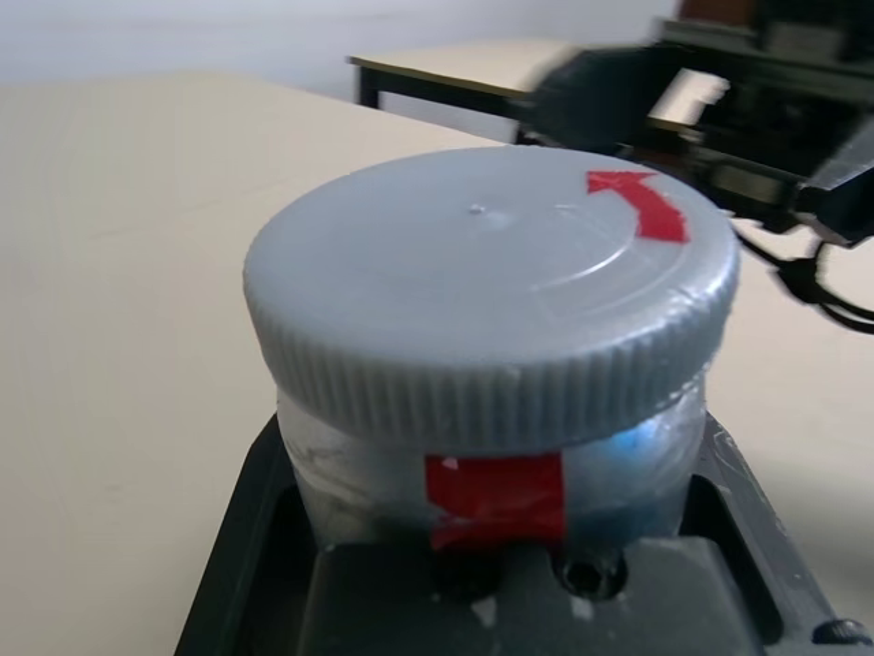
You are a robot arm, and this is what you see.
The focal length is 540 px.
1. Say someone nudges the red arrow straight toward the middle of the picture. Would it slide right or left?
Left.
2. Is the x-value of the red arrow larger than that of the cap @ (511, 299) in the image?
Yes.
